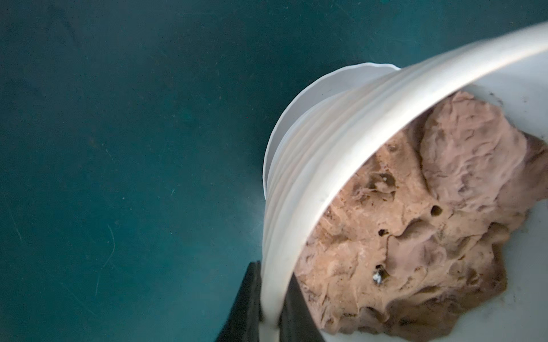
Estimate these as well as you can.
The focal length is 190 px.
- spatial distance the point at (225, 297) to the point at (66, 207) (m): 0.227
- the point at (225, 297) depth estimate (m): 0.275
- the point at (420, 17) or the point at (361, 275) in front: point at (361, 275)
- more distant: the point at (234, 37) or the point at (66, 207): point at (66, 207)
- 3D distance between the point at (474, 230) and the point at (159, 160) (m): 0.280
